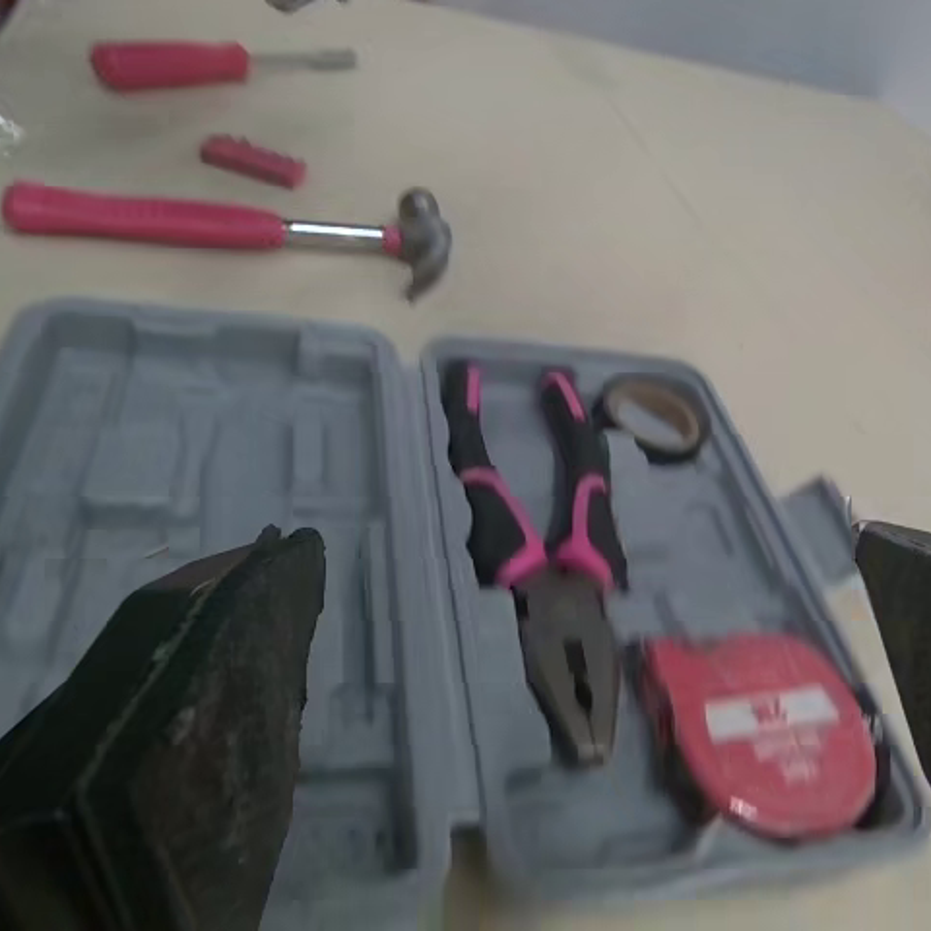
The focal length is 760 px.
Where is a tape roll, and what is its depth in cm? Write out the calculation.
Position in the image: (660, 412)
Edge pixels: (611, 380), (700, 447)
Size in pixels = √((700 - 611)² + (447 - 380)²) = 111 px
True size ≈ 4.5 cm
Distance = focal length × true size / size in pixels = 760 × 4.5 / 111 = 30.8 cm
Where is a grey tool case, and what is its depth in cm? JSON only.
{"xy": [134, 441], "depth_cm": 23.0}
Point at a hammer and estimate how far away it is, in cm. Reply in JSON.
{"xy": [33, 208], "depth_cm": 29.3}
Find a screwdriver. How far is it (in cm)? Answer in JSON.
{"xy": [128, 66], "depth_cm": 39.4}
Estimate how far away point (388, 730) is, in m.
0.184
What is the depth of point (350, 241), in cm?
34.9
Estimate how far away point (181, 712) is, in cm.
5.9
